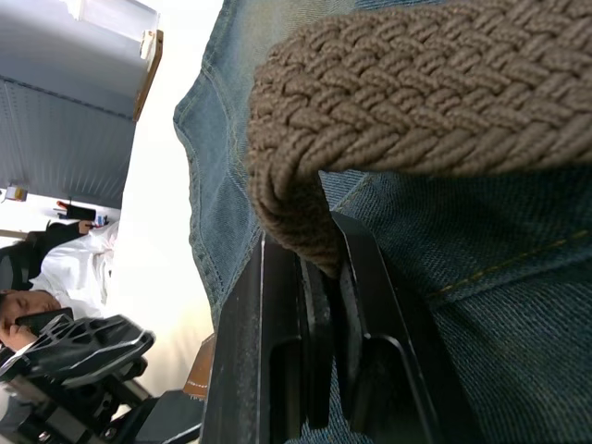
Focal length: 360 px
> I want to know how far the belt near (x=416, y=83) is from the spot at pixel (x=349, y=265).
Roughly 3.2cm.
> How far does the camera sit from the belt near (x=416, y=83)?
Roughly 5.2cm.
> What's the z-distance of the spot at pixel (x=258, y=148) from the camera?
Roughly 5.8cm.
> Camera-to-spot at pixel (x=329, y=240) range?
Roughly 6.4cm.
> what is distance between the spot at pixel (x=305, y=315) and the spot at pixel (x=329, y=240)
Roughly 1.4cm.
